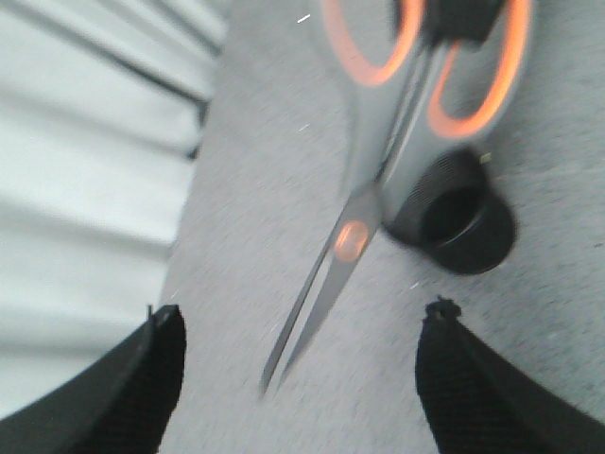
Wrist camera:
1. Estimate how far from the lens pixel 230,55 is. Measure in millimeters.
713 mm, roughly.
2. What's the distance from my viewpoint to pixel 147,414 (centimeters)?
Around 9.0 cm.
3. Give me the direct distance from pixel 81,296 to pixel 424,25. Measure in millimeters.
About 466 mm, straight-line.
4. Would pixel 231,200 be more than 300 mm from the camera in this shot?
yes
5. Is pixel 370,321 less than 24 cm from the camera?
no
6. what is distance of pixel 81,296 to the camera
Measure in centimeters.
52.0 cm from the camera.
